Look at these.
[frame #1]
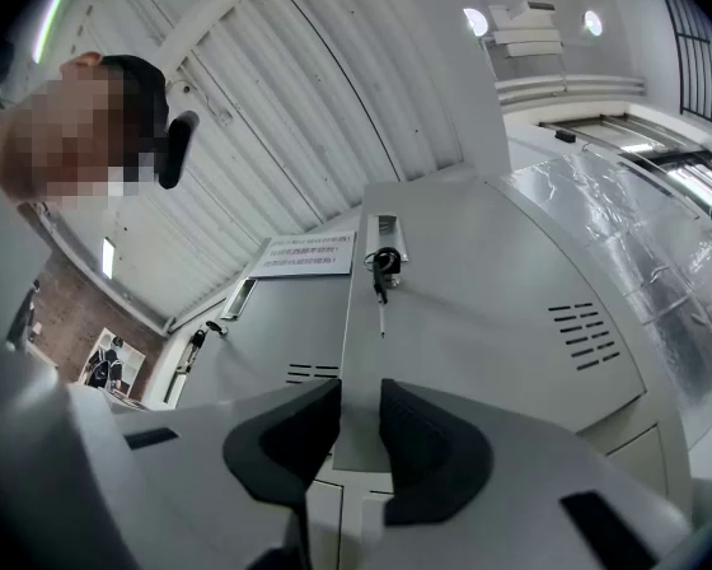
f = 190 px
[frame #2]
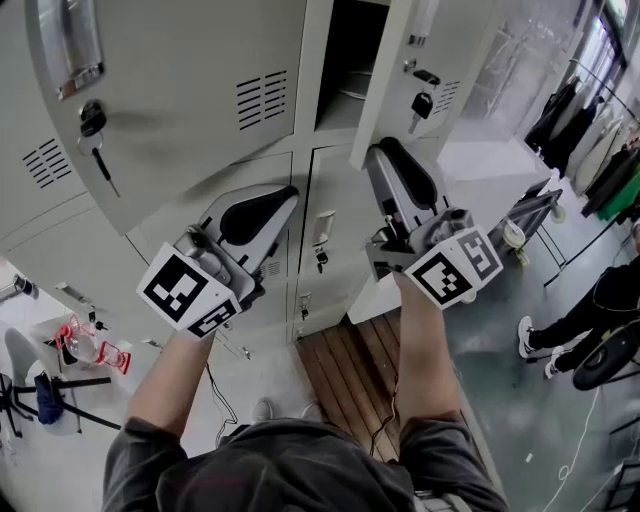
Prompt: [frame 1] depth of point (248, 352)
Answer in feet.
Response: 0.9 ft

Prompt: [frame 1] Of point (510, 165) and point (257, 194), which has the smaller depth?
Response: point (510, 165)

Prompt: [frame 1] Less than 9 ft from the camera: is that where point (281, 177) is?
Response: yes

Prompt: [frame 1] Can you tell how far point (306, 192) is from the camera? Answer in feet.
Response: 4.8 ft

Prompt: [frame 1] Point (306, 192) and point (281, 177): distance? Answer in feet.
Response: 0.7 ft

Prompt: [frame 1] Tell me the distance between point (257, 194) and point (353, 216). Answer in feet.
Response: 2.8 ft

